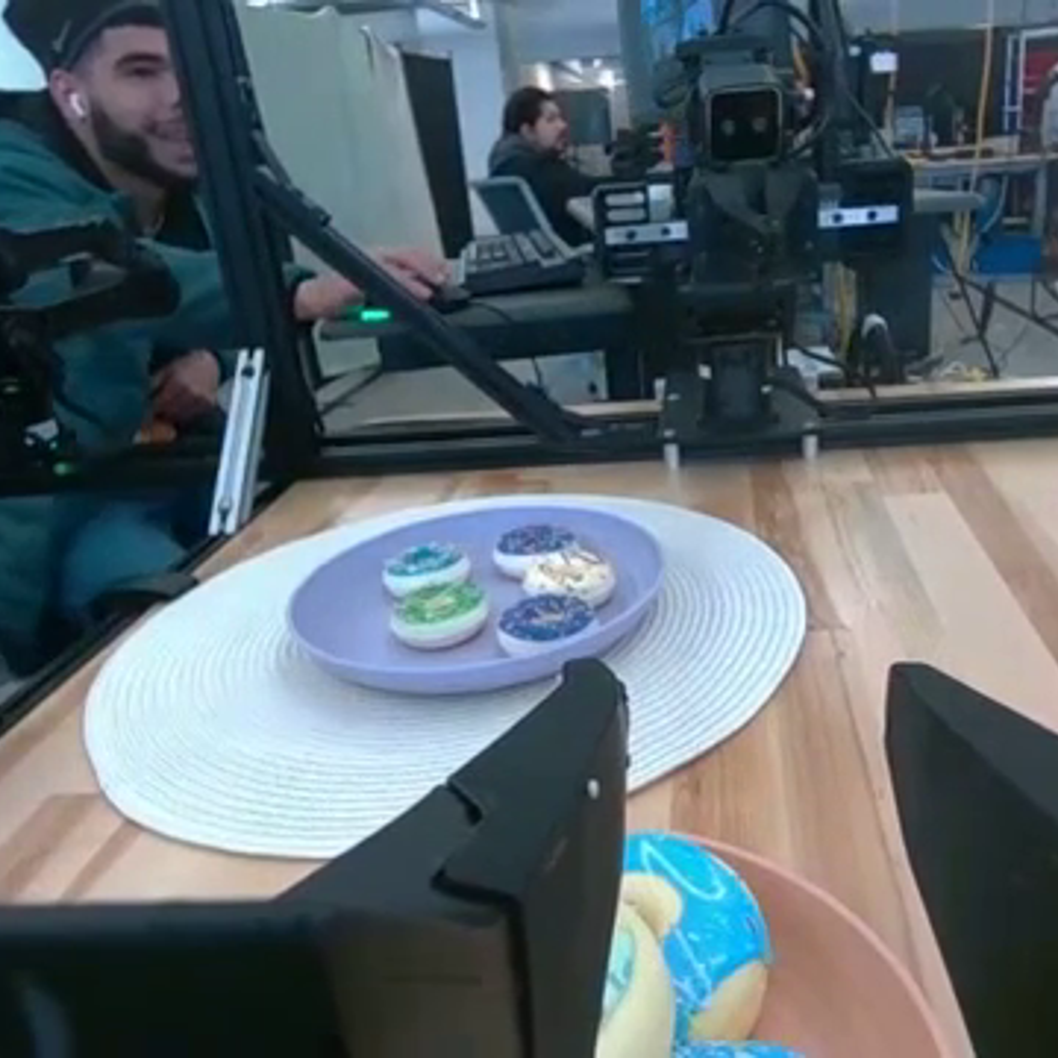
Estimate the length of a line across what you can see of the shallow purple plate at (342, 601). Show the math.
Physical size ≈ 18.5 cm
Edges: (293, 630), (659, 572)
Size in pixels = √((659 - 293)² + (630 - 572)²) = 371 px
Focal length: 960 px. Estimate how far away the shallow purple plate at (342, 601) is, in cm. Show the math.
Distance from the camera = focal length · physical size / size in pixels = 960 · 18.5 / 371 = 47.9 cm
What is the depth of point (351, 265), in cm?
69.8
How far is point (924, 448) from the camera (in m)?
0.731
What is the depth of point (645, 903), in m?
0.271
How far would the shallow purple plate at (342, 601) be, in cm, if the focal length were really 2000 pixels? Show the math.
Distance from the camera = focal length · physical size / size in pixels = 2000 · 18.5 / 371 = 99.7 cm
